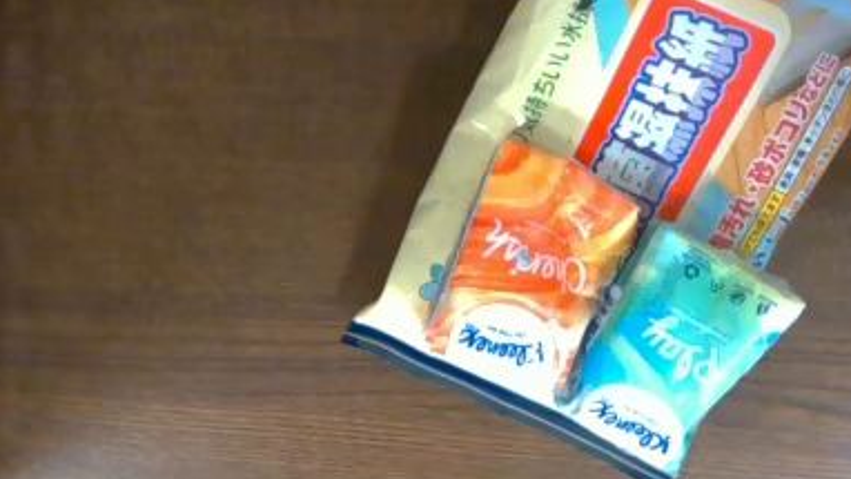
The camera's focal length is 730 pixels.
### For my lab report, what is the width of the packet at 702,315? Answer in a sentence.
The span of the packet at 702,315 from edge to edge is 4.5 centimeters.

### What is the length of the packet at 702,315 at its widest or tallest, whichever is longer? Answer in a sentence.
The maximum extent of the packet at 702,315 is roughly 7.1 centimeters.

